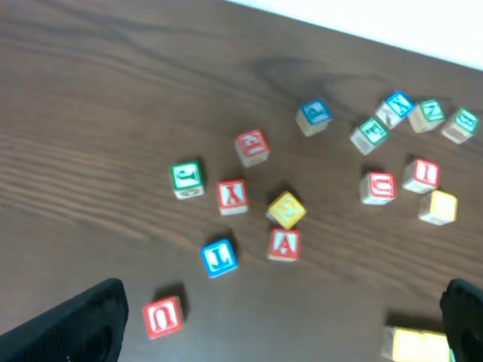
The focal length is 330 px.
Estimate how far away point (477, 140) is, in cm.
46.1
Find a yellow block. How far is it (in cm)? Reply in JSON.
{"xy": [287, 211], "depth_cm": 35.9}
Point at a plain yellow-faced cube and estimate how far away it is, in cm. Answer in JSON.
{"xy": [438, 207], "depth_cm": 38.7}
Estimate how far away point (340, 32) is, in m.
0.48
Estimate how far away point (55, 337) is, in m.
0.07
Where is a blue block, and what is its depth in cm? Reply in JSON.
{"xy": [217, 254], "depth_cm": 33.5}
